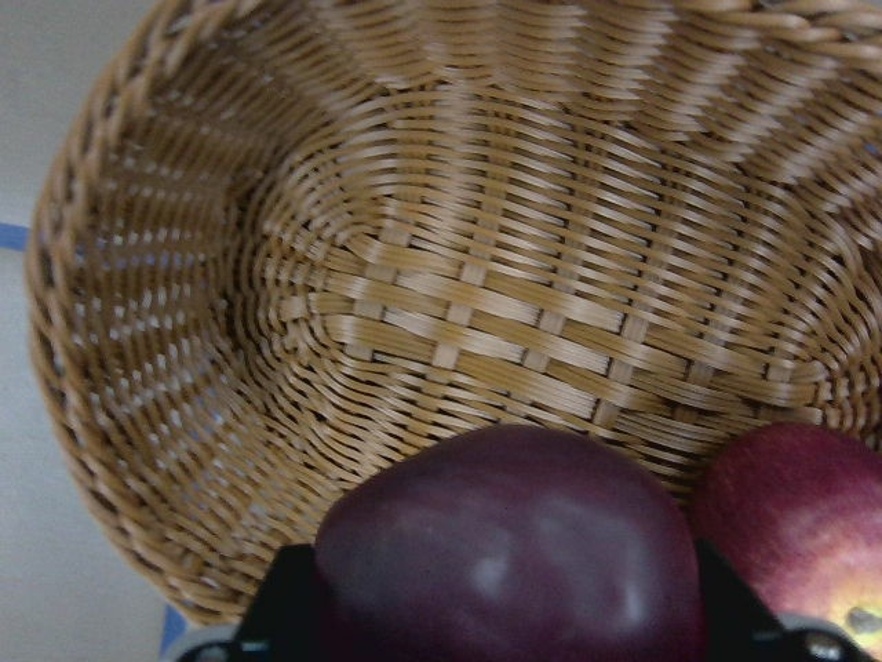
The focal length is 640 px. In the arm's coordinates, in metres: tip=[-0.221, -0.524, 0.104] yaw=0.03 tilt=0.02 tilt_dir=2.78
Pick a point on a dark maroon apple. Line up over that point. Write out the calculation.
Dark maroon apple: pixel (516, 544)
Spot straight below the gripper: (491, 561)
Offset right in the image ~ 0.004 m
Offset up in the image ~ 0.018 m
Image right, in the arm's axes = (cos(yaw), sin(yaw)) = (cos(0.03), sin(0.03)) = (1.000, 0.030)
Image up, in the arm's axes = (-sin(yaw), cos(yaw)) = (-0.030, 1.000)
Move = offset right * image right + offset up * image up = 0.004 * (1.000, 0.030) + 0.018 * (-0.030, 1.000) = (0.003, 0.018) m
New position = tip + move = (-0.221, -0.524) + (0.003, 0.018) = (-0.218, -0.506) m
Distance to move = sqrt(0.003**2 + 0.018**2) = 0.018 m
Lined up before the move (within 0.02 m)? 0.018 < 0.02, so yes
